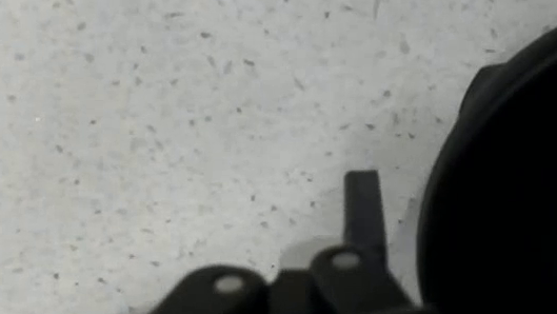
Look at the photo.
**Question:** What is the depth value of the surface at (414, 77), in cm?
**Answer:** 22.3

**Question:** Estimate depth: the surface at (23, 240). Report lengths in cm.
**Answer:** 26.0

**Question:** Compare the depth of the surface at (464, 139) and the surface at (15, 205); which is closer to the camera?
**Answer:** surface at (464, 139)

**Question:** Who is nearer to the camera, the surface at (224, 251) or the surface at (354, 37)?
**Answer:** surface at (354, 37)

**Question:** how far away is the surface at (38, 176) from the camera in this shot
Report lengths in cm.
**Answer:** 24.9

